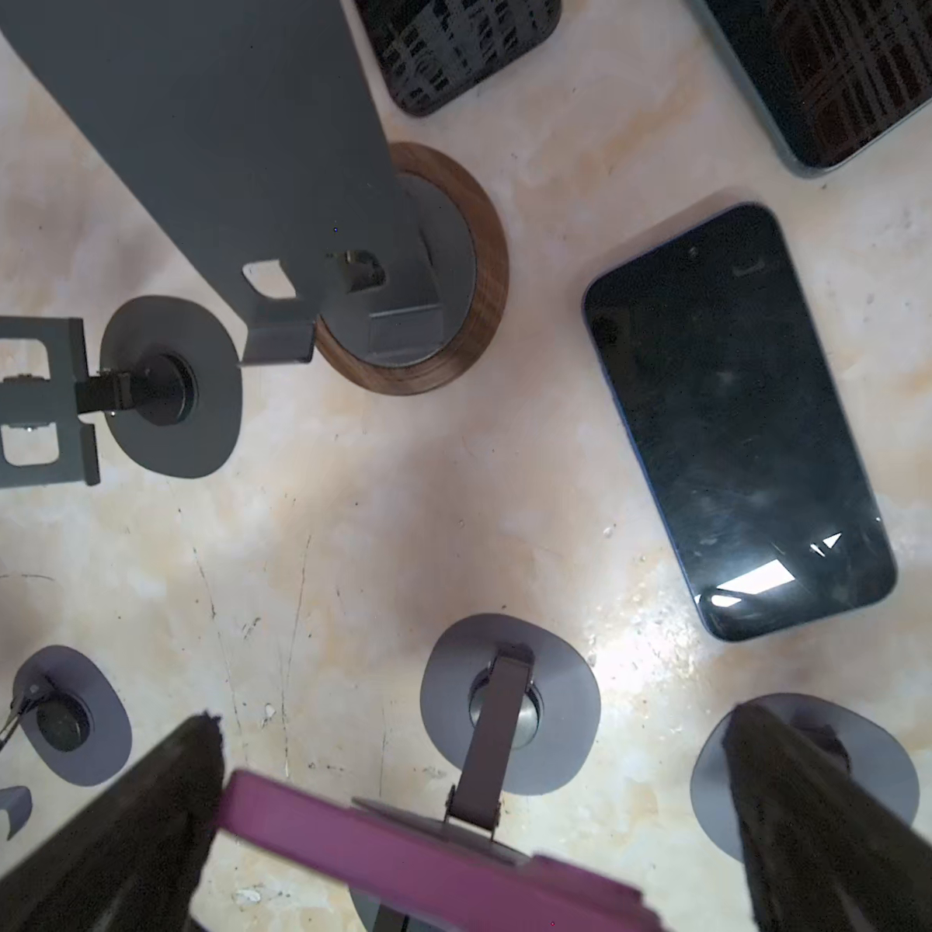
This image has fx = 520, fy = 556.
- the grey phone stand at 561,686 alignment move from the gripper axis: Right by 4.0 cm; down by 10.5 cm
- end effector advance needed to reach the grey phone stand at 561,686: 10.4 cm
